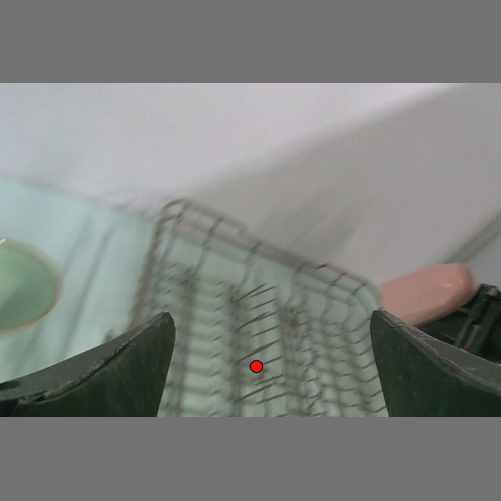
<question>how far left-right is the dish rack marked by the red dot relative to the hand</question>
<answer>Roughly 0.028 m to the left.</answer>
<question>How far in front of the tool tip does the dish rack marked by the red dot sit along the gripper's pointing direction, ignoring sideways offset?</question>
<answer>0.149 m ahead.</answer>
